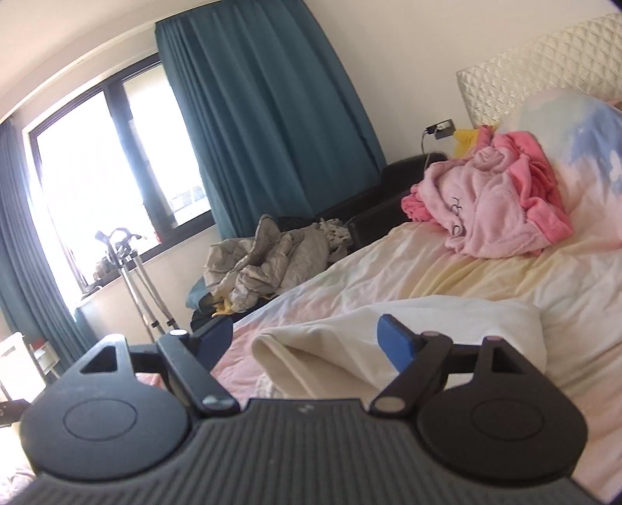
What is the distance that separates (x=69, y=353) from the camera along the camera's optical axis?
1404mm

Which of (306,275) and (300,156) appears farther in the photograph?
(300,156)

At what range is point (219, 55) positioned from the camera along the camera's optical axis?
153.9 centimetres

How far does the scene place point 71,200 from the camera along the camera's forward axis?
62.52 inches

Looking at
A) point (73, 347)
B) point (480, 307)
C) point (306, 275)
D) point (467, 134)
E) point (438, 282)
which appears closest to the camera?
point (480, 307)

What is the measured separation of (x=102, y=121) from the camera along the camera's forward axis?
1567 millimetres

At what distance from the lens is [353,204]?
1857 mm

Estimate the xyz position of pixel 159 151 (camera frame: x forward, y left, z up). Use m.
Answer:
(1.711, 0.980, 0.672)

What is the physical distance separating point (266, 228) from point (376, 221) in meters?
0.513

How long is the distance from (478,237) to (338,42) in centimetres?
184.0

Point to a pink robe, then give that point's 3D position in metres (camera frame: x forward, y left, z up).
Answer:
[494, 206], at (0.480, -0.373, 0.087)

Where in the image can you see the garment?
(428, 323)

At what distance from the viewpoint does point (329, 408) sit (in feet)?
0.179

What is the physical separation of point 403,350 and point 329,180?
6.034 feet

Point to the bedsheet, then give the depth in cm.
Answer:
[505, 280], 39.6 cm

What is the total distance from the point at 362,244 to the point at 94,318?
1755 millimetres

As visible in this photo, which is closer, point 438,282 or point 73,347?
point 438,282

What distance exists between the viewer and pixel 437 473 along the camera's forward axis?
3.5 cm

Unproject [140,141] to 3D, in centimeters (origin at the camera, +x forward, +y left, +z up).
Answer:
(164.3, 111.3, 73.6)

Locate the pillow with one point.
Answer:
(575, 128)

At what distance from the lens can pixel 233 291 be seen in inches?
51.22
